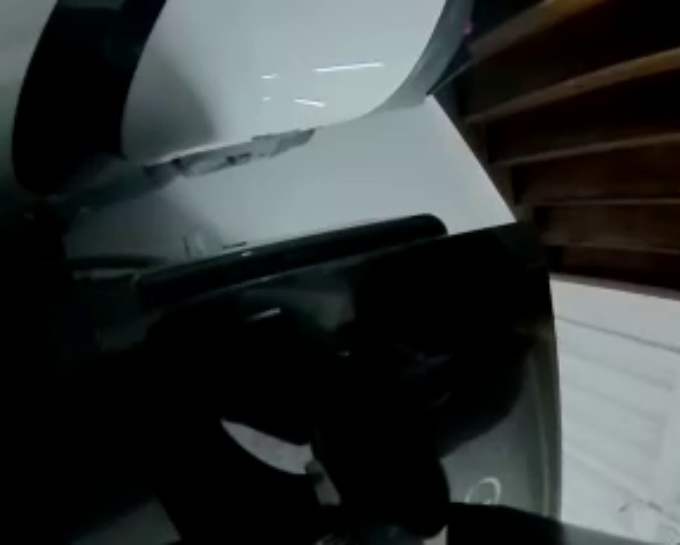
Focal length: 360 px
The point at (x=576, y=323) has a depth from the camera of 169.5 centimeters.
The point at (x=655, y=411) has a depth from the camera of 144.6 centimeters.
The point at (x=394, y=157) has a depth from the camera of 165.6 centimeters.
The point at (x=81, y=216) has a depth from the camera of 131.7 centimeters.
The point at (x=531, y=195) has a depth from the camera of 171.1 centimeters.
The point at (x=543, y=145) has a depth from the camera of 141.7 centimeters.
